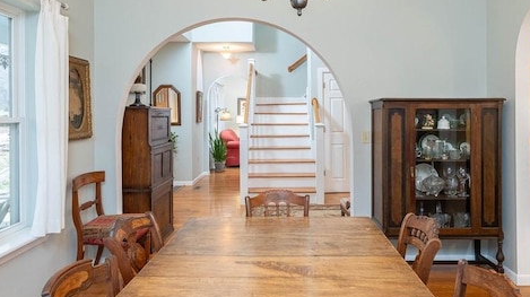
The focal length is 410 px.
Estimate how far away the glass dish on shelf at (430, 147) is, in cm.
347.3
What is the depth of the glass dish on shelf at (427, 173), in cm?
346.9
